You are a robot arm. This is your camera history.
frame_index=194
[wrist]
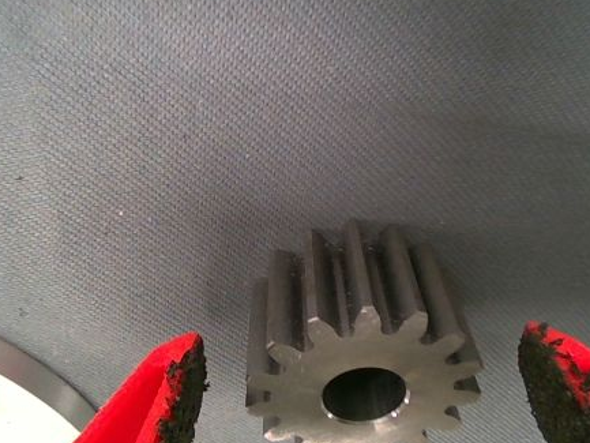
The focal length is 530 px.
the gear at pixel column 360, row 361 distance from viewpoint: 0.08 meters
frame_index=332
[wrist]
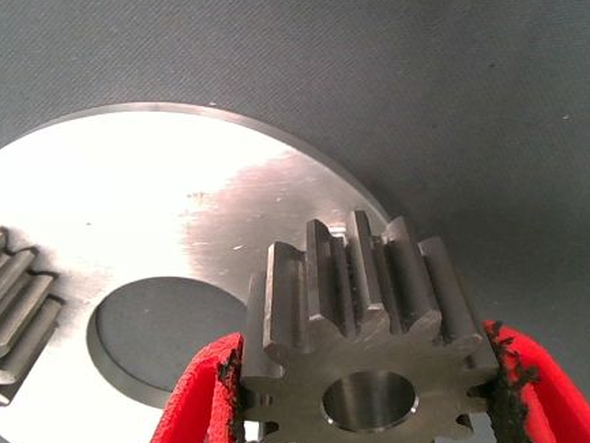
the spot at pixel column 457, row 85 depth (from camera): 0.12 meters
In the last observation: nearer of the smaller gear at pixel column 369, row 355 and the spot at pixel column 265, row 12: the smaller gear at pixel column 369, row 355
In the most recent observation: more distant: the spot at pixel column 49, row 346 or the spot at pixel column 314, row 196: the spot at pixel column 49, row 346
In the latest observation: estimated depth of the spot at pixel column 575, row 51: 0.12 meters
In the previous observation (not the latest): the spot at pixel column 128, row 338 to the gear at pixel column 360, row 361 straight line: 0.06 meters
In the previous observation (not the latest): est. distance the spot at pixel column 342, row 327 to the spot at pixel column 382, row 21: 0.05 meters
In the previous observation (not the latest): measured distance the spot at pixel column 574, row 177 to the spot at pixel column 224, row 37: 0.07 meters
